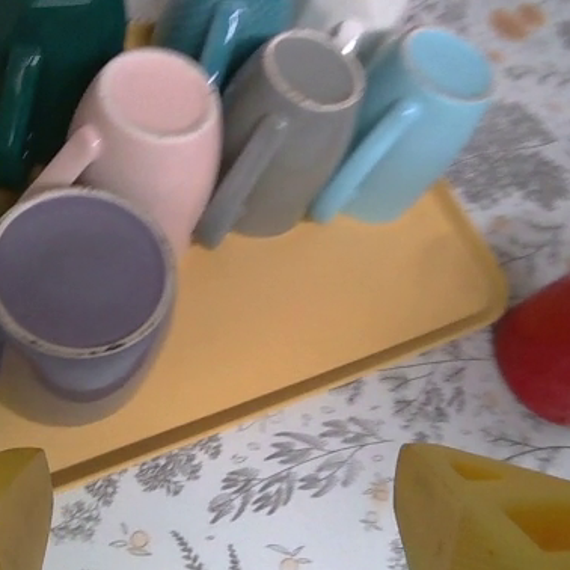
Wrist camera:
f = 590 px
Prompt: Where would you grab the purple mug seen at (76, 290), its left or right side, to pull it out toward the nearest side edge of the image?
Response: left

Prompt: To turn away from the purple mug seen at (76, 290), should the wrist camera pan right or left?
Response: right

